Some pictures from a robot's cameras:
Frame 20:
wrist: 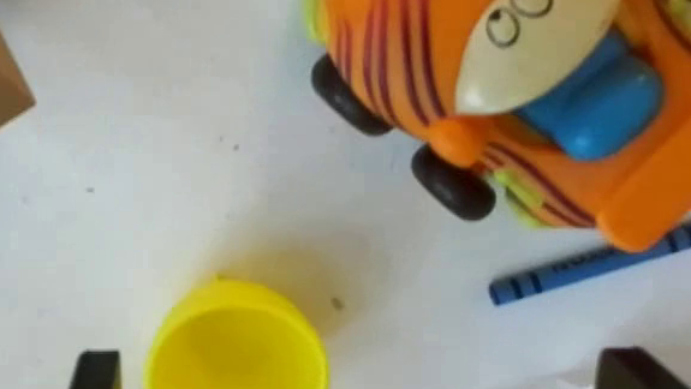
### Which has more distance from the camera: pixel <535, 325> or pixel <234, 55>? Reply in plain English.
Of pixel <234, 55> and pixel <535, 325>, the one with the larger depth is pixel <535, 325>.

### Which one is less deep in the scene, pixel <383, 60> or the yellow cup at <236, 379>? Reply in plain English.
Of pixel <383, 60> and the yellow cup at <236, 379>, the one in front from the camera's view is pixel <383, 60>.

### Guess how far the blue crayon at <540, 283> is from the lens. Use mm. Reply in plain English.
Looking through the camera, the blue crayon at <540, 283> is about 314 mm away.

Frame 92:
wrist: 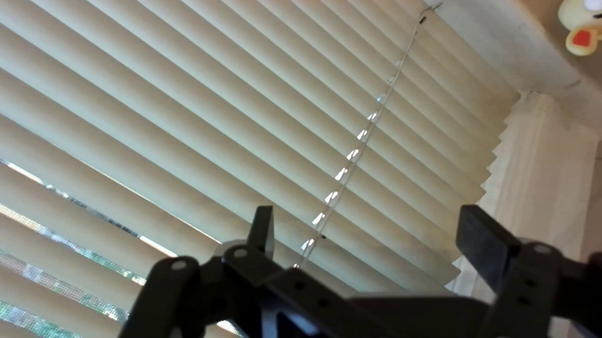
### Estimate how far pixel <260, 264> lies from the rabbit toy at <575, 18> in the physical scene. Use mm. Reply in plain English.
The distance of the rabbit toy at <575, 18> from pixel <260, 264> is about 322 mm.

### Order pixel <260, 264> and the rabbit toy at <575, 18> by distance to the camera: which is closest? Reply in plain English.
From the camera's viewpoint, the closer of pixel <260, 264> and the rabbit toy at <575, 18> is pixel <260, 264>.

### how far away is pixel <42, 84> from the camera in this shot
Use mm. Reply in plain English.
Pixel <42, 84> is at a depth of 182 mm.

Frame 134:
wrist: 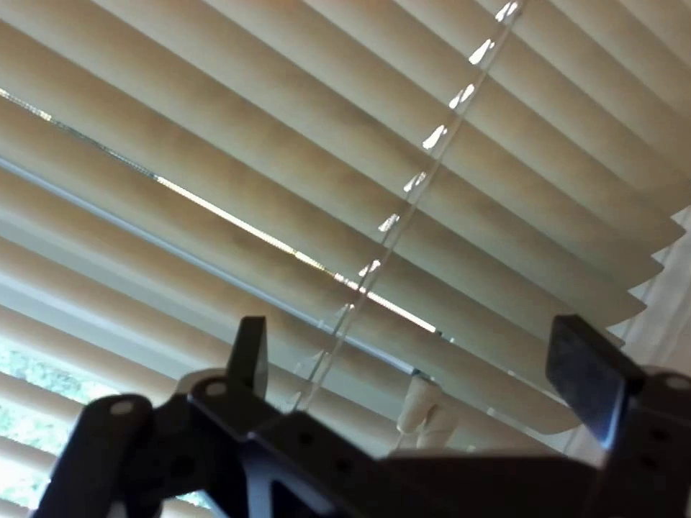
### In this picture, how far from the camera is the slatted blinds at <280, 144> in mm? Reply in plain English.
From the lens, the slatted blinds at <280, 144> is about 187 mm away.

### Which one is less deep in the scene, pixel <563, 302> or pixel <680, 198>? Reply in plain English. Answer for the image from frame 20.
Between pixel <563, 302> and pixel <680, 198>, the one closer to the camera is pixel <680, 198>.

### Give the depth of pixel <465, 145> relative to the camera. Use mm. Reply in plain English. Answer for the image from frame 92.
Pixel <465, 145> lies at roughly 312 mm from the camera.

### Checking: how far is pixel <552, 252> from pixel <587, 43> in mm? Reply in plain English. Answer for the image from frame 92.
Going straight from pixel <552, 252> to pixel <587, 43> covers 228 mm.

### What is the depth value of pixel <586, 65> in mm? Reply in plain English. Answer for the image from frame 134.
Relative to the camera, pixel <586, 65> sits at a depth of 220 mm.

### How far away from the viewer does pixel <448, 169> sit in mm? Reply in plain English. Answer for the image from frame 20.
From the lens, pixel <448, 169> is about 271 mm away.

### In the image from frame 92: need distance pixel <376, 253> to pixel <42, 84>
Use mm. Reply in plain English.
The distance of pixel <376, 253> from pixel <42, 84> is about 226 mm.

